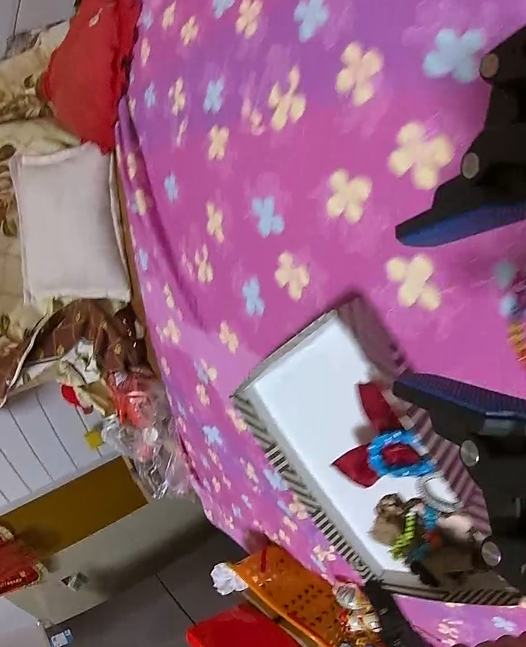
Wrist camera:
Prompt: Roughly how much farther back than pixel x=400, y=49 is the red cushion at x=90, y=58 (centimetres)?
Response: 28.7

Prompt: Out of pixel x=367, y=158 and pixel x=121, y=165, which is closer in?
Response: pixel x=367, y=158

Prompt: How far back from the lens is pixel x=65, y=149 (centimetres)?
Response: 71.9

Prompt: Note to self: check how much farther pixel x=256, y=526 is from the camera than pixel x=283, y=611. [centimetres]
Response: 19.4

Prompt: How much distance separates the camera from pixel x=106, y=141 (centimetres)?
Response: 62.4

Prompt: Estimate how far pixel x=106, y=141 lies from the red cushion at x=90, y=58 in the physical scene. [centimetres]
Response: 20.4

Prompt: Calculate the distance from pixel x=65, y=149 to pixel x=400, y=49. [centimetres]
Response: 87.7

